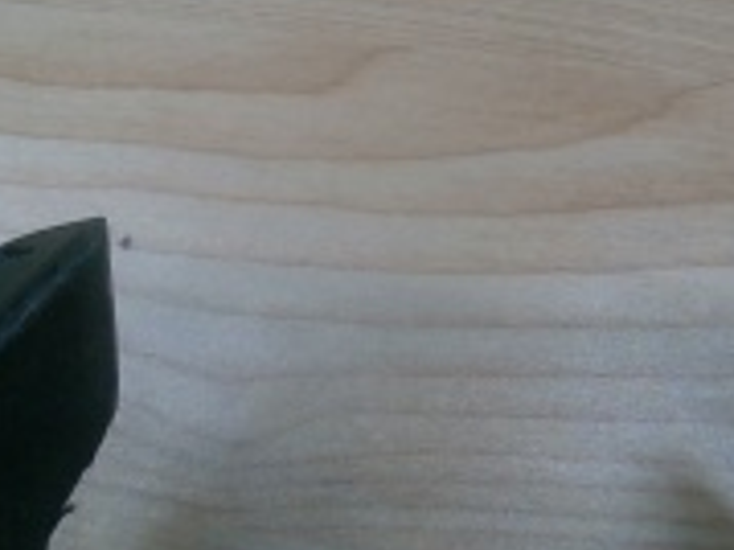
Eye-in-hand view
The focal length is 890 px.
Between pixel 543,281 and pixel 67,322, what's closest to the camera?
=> pixel 67,322
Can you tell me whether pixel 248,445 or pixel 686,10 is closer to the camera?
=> pixel 248,445
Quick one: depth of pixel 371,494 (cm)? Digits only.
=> 11.4
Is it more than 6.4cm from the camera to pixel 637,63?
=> Yes.
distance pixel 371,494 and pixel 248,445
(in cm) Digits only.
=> 1.7
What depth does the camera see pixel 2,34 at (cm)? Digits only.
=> 15.8
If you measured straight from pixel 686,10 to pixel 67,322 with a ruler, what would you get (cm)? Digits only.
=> 12.7
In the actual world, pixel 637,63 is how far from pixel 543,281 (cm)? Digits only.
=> 4.9
